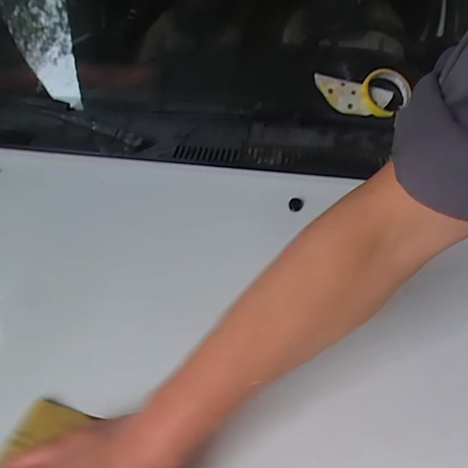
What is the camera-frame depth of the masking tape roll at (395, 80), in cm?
72.0
